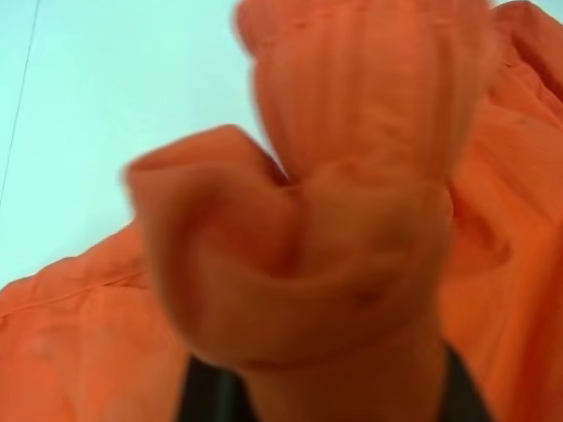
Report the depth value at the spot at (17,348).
Around 6.7 in
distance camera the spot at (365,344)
Around 2.7 in
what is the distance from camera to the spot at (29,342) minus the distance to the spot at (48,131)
Around -5.0 in
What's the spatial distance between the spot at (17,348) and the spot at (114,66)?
Around 8.6 in
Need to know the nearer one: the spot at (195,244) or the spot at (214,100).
The spot at (195,244)
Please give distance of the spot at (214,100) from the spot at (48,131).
Around 4.9 in
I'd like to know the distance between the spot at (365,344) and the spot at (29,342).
Around 6.3 in
